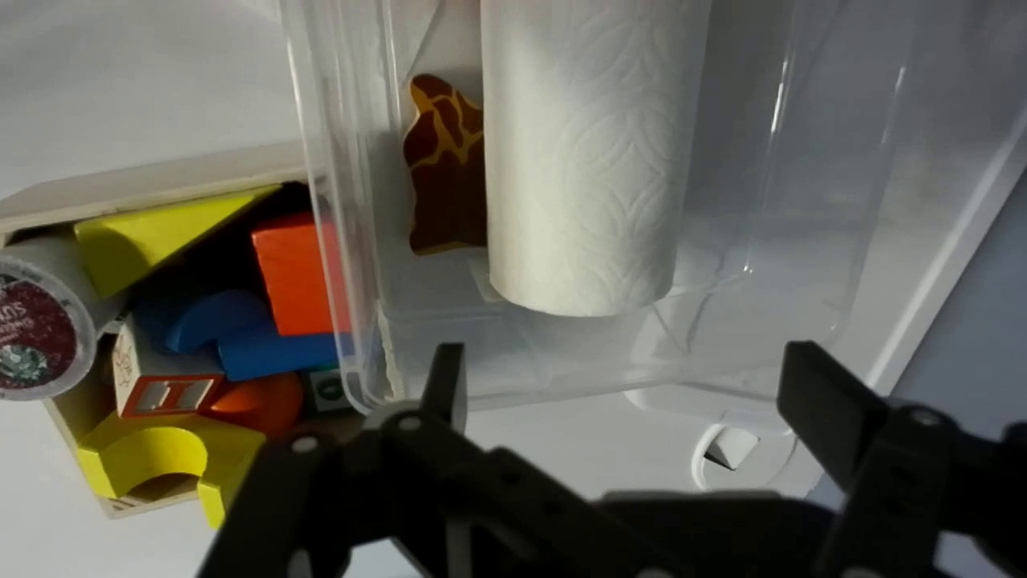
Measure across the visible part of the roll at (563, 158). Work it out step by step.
Actual size: about 7.6 cm
Edges: (485, 158), (689, 158)
Size in pixels = 689 - 485 = 204 px
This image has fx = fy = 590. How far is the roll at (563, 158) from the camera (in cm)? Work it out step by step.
Depth = focal length * actual size / size in pixels = 590 * 7.6 / 204 = 22.0 cm
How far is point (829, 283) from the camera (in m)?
0.371
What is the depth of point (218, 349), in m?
0.226
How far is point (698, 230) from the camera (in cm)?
33.0
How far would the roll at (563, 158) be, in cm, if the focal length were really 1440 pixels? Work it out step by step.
Depth = focal length * actual size / size in pixels = 1440 * 7.6 / 204 = 53.6 cm
